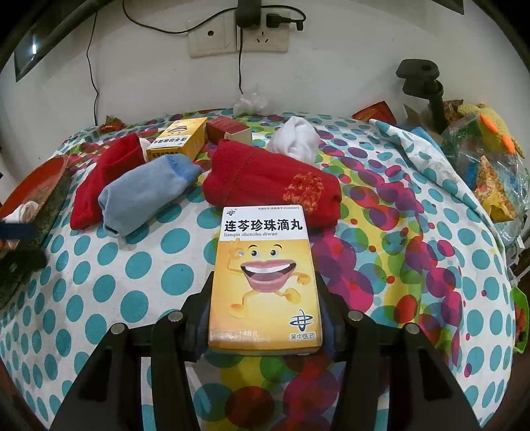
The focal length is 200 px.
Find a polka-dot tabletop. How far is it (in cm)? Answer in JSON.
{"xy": [139, 272], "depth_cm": 13.0}
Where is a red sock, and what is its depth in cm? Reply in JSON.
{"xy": [272, 186], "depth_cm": 13.4}
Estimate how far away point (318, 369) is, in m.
0.089
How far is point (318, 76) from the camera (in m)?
0.276
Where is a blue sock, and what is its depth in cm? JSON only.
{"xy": [146, 192], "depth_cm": 13.8}
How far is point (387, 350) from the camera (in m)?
0.063
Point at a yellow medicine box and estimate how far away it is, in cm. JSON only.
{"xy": [265, 282], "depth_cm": 9.5}
